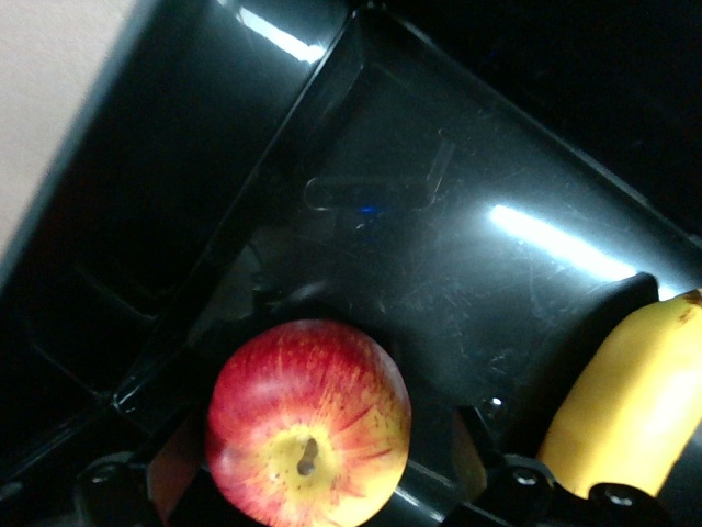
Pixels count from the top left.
1. Suppose the banana is slid to the left in the camera's view while the gripper stays still. Relative to the gripper, is the banana moving toward it or away from it?
toward it
2. To get the banana sliding toward the apple, which side of it do I hit, right or left, camera view?
right
